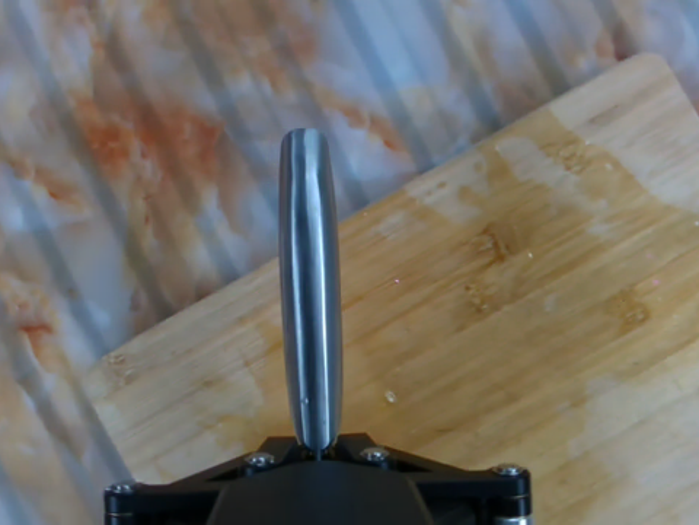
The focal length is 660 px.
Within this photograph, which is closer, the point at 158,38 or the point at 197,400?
the point at 197,400

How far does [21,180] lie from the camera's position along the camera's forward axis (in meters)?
0.35

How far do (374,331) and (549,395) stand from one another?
0.09 metres

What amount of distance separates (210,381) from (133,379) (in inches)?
1.56

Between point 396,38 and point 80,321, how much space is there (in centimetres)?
22.7

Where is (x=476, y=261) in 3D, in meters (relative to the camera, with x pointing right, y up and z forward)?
(0.064, 0.000, 0.334)

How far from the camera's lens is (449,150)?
35.2 centimetres

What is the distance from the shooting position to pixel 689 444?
1.081ft

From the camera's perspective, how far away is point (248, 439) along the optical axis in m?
0.33

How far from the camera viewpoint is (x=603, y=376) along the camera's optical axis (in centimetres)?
33.1

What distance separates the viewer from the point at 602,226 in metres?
0.33

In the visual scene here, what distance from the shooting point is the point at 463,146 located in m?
0.35

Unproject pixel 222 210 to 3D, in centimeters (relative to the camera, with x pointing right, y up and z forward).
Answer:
(-6.9, 2.8, 35.1)

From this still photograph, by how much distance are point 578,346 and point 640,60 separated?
0.15m

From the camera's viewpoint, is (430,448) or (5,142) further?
(5,142)

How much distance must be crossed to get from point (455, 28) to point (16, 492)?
1.119 ft

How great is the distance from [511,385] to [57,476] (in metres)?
0.24

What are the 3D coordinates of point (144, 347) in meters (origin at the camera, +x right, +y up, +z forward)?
(-0.105, -0.044, 0.333)

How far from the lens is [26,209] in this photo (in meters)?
0.35

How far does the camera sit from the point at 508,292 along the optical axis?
1.092ft

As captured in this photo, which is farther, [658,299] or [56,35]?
[56,35]
